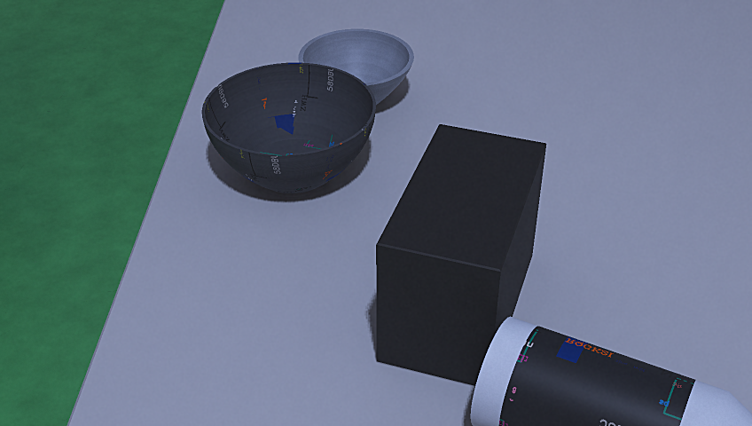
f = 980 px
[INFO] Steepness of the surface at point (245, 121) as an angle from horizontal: 56°
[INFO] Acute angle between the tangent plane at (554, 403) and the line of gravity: 40°
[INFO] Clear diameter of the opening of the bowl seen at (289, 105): 4.4 inches
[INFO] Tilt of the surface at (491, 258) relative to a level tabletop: 0°
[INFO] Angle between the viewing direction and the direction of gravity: 52°
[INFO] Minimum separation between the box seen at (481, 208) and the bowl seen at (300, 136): 2.4 inches
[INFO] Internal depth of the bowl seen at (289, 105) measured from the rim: 1.9 inches
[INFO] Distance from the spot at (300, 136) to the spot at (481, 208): 9.0 inches
